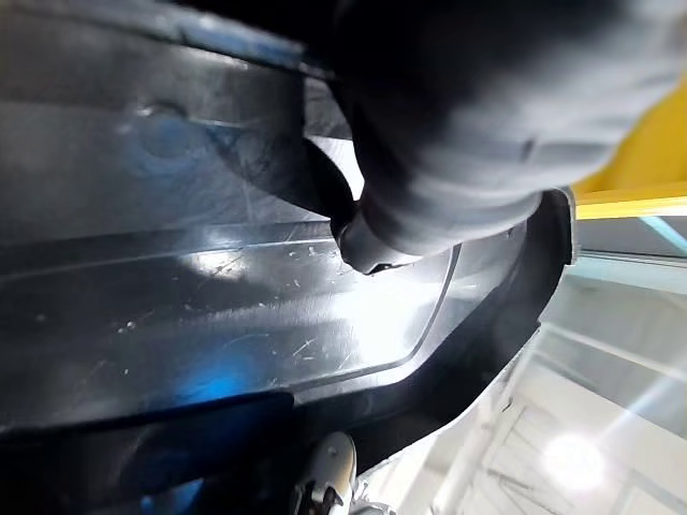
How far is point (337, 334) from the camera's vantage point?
155 mm

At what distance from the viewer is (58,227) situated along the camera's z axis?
0.314 feet

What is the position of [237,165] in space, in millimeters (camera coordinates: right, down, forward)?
(-38, -33, 108)

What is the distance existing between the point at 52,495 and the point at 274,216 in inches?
5.14

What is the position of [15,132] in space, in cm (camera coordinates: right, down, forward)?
(-8.7, -3.4, 8.2)

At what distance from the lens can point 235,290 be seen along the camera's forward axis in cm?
12.4

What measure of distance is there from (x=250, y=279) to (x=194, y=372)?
4.5 centimetres

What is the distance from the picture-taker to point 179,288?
116mm

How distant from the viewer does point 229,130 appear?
0.334ft

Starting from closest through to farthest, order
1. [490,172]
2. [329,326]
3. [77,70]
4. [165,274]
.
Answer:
[490,172], [77,70], [165,274], [329,326]

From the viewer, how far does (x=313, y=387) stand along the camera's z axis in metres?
0.16

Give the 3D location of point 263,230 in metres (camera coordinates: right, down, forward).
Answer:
(-0.033, -0.013, 0.120)

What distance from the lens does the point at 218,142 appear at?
4.02 inches

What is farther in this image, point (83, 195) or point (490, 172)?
point (83, 195)

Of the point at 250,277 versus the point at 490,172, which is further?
the point at 250,277

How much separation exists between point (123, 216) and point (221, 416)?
0.302 ft

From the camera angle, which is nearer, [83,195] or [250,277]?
[83,195]

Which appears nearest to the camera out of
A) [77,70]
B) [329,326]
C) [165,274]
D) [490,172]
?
[490,172]

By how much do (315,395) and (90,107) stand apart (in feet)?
0.46

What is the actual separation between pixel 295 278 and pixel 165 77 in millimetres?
77

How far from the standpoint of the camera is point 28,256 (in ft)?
0.31

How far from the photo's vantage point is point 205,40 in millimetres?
90
